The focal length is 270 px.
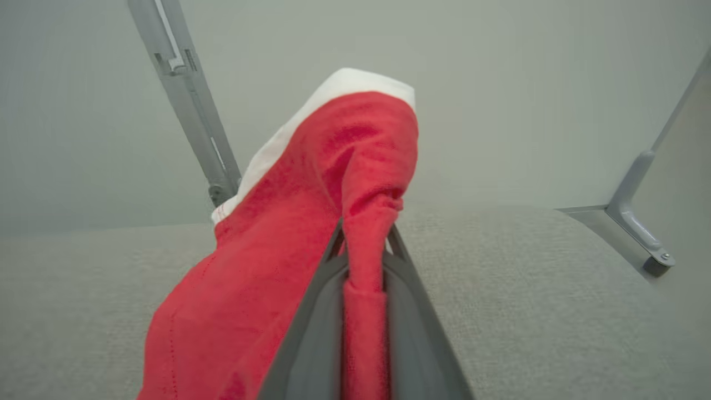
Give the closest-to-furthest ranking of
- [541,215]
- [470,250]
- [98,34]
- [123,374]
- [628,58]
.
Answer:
[123,374]
[470,250]
[541,215]
[98,34]
[628,58]

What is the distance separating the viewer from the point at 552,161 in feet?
2.075

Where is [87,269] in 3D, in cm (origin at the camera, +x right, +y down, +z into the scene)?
(-24.8, 6.6, 24.4)

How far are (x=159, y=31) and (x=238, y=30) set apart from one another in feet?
0.417

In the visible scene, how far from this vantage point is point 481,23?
454 millimetres

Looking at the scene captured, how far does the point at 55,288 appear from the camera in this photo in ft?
0.741

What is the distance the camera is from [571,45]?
482 millimetres

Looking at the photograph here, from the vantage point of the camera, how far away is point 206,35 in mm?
440

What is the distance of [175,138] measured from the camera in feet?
1.765

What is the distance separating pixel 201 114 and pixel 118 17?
18.4cm

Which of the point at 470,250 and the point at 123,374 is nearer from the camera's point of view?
the point at 123,374

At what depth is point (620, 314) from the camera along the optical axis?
0.664ft

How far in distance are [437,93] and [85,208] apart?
81.7 cm

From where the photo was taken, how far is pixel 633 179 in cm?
65.3

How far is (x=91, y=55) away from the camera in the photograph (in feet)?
1.427

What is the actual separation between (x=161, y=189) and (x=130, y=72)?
0.816 feet

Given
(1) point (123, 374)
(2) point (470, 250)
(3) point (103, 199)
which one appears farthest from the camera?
(3) point (103, 199)

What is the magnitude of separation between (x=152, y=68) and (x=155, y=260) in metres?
0.386

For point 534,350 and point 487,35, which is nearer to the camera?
point 534,350

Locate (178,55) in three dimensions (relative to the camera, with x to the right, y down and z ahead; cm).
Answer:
(-30.0, -24.3, 45.6)

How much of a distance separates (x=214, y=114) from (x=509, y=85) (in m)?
0.568

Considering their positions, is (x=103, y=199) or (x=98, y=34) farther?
(x=103, y=199)

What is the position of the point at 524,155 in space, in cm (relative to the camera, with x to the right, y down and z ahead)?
(38.4, -9.8, 61.8)
